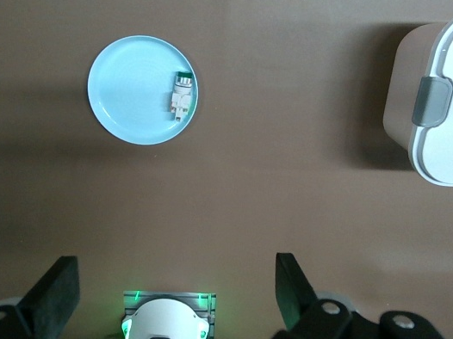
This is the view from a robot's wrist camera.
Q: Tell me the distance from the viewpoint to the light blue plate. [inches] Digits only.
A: 22
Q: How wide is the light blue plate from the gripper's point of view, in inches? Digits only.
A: 7
